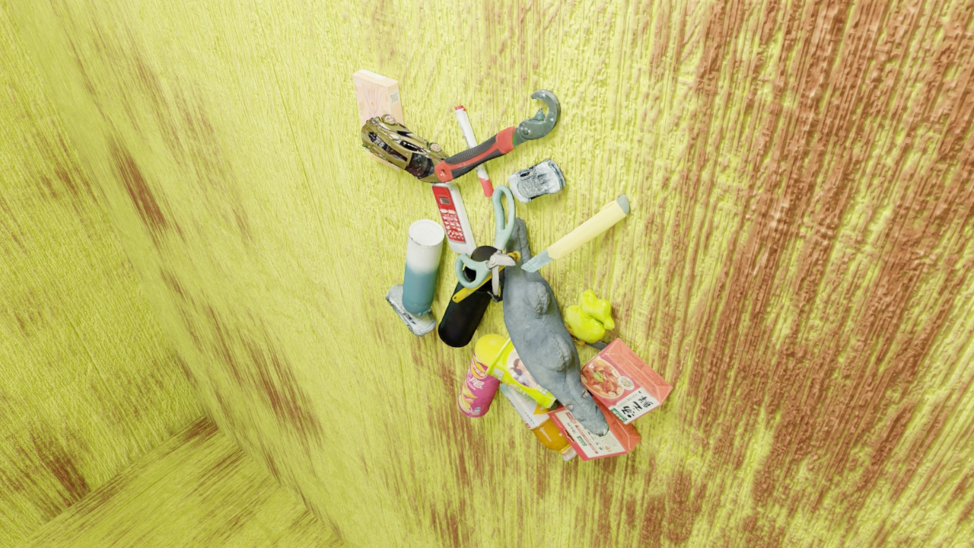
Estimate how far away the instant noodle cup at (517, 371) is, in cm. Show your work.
Opposite edges: (492, 360), (556, 399)
Actual span parallel to the image plane ≈ 12.7 cm
Span in pixels = √((556 - 492)² + (399 - 360)²) = 75 px
Focal length ≈ 700 px
Depth = focal length · actual span / span in pixels = 700 · 12.7 / 75 = 118.5 cm
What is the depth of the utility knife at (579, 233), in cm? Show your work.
Opposite edges: (527, 272), (628, 202)
Actual span parallel to the image plane ≈ 17.1 cm
Span in pixels = √((628 - 527)² + (272 - 202)²) = 123 px
Depth = focal length · actual span / span in pixels = 700 · 17.1 / 123 = 97.3 cm
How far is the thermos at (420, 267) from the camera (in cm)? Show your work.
Opposite edges: (428, 219), (417, 315)
Actual span parallel to the image plane ≈ 17.9 cm
Span in pixels = √((428 - 417)² + (315 - 219)²) = 97 px
Depth = focal length · actual span / span in pixels = 700 · 17.9 / 97 = 129.2 cm
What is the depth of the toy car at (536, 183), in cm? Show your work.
Opposite edges: (512, 193), (562, 172)
Actual span parallel to the image plane ≈ 7.7 cm
Span in pixels = √((562 - 512)² + (193 - 172)²) = 54 px
Depth = focal length · actual span / span in pixels = 700 · 7.7 / 54 = 99.8 cm
